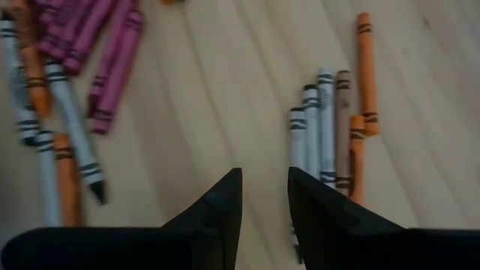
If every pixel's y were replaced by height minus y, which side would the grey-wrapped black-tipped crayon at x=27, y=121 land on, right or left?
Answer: left
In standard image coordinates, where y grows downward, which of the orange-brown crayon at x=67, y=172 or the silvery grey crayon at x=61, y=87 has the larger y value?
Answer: the orange-brown crayon
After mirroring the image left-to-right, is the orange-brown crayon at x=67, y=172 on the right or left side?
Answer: right
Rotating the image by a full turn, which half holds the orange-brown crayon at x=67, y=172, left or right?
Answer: left
